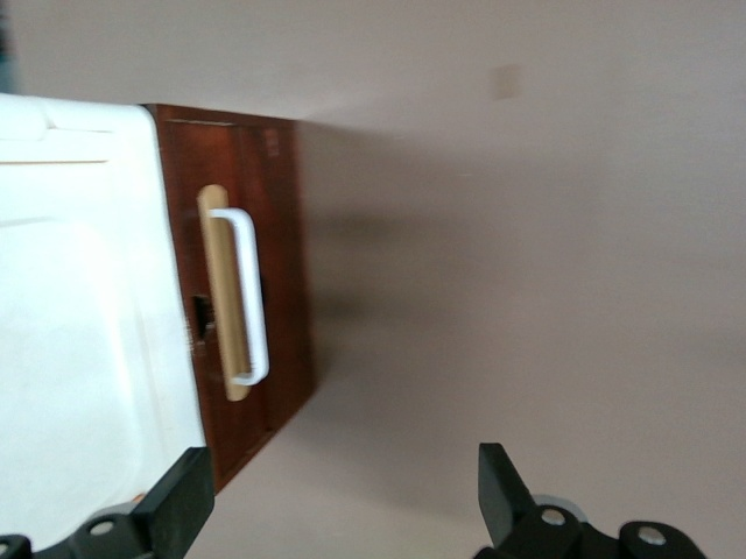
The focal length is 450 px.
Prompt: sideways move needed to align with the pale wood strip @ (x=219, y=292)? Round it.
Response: Left 13 centimetres

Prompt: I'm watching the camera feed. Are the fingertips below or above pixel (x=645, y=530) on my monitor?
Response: Above

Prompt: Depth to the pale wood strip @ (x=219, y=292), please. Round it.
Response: ~41 centimetres

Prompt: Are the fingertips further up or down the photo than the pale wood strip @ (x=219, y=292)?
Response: Down

